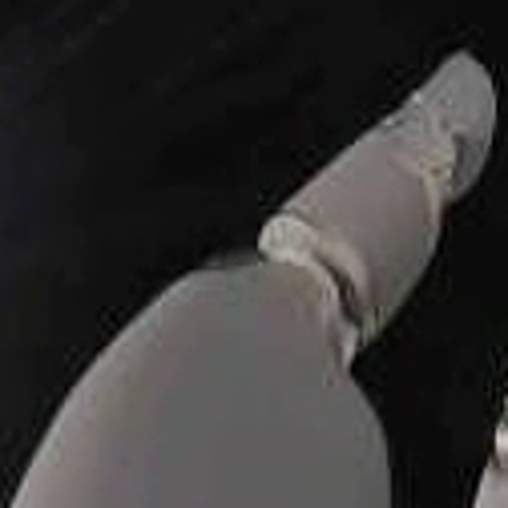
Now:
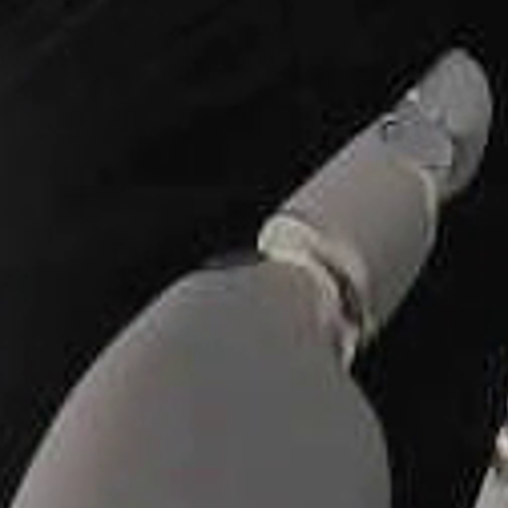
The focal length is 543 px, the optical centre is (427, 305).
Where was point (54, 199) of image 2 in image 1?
[79, 198]
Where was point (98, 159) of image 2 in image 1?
[123, 158]
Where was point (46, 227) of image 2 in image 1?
[71, 226]
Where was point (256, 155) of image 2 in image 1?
[281, 157]
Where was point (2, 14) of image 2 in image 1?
[25, 13]
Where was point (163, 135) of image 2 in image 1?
[188, 135]
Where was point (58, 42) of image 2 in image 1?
[82, 42]
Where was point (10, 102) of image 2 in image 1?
[33, 101]
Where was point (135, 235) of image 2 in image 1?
[160, 235]
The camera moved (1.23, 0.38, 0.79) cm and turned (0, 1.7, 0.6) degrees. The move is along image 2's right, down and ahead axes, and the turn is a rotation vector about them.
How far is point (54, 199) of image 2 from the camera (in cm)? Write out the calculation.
In image 1: (79, 198)
Lens distortion: too large to triangulate
Depth: about 97.8 cm
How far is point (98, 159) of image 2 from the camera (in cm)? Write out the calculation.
In image 1: (123, 158)
Lens distortion: too large to triangulate
Depth: about 97.2 cm
